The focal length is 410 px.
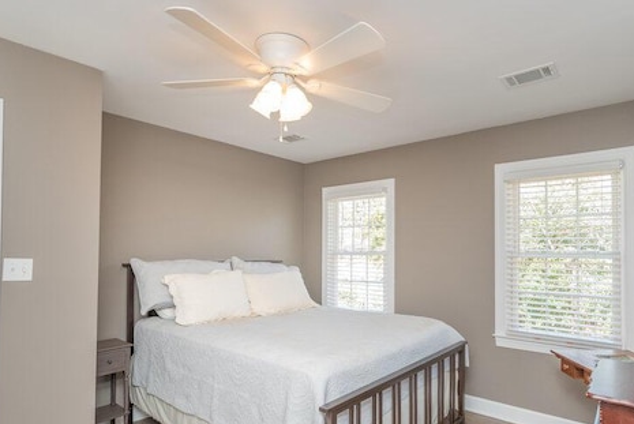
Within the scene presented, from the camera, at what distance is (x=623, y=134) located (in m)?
2.78

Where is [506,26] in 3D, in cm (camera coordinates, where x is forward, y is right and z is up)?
(195, 92, 90)

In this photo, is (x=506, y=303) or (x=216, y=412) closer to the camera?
(x=216, y=412)

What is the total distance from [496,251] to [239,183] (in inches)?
104

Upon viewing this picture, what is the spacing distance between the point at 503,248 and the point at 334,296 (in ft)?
6.73

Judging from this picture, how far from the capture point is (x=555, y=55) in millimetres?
2208

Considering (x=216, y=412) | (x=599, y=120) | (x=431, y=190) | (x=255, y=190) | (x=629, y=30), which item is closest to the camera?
(x=629, y=30)

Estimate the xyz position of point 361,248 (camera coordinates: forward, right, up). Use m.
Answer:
(4.46, 0.51, -0.41)

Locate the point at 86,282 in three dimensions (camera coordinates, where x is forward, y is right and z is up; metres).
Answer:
(2.55, -1.34, -0.43)

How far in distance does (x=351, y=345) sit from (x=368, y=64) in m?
1.65

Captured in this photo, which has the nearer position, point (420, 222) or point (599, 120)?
point (599, 120)

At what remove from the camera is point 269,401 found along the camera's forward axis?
2.13 meters

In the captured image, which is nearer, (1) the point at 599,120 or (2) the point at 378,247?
(1) the point at 599,120

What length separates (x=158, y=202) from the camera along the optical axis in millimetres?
3779

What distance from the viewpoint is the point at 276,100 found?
2043 millimetres

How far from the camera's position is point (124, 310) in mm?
3485

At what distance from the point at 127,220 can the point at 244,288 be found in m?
1.11

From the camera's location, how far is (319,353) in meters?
2.22

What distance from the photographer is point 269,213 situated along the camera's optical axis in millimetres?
4684

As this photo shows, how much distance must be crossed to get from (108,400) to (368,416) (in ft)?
7.22

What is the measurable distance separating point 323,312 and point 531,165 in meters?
2.15

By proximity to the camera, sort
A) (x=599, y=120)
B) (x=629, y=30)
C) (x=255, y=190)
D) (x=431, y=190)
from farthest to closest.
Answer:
(x=255, y=190)
(x=431, y=190)
(x=599, y=120)
(x=629, y=30)

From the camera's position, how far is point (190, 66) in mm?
2573
